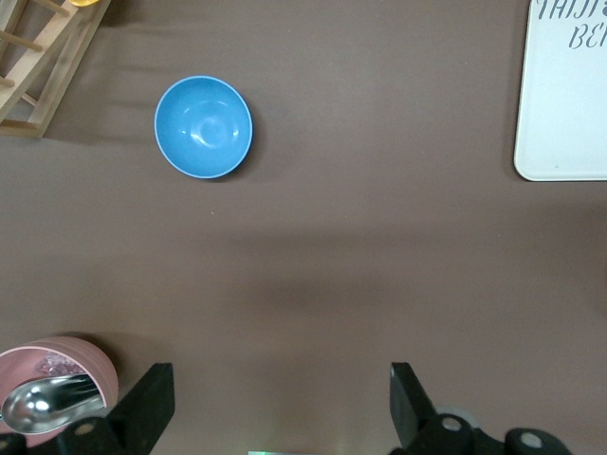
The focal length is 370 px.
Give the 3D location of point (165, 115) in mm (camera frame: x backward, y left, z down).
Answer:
(-500, 193, -159)

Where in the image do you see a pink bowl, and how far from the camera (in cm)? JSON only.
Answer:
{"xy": [92, 357], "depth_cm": 56.7}

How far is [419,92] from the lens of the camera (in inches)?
20.31

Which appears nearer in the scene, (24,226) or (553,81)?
(553,81)

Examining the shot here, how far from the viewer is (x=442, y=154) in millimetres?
533

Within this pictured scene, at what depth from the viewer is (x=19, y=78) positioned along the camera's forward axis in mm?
464

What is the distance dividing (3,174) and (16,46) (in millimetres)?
192

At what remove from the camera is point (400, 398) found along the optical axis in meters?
0.13

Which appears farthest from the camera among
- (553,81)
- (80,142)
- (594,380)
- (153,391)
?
(594,380)

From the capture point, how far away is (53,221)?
22.97 inches

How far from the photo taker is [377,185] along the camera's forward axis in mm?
546

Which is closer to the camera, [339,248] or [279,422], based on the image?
[339,248]

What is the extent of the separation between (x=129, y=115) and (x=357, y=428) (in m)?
0.63

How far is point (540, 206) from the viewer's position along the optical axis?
0.54 meters

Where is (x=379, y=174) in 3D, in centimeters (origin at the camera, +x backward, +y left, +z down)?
(-54.3, -10.8, -8.4)

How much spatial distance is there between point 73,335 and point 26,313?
0.09 metres

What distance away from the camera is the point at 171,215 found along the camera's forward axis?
1.876ft

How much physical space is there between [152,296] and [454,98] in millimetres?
556
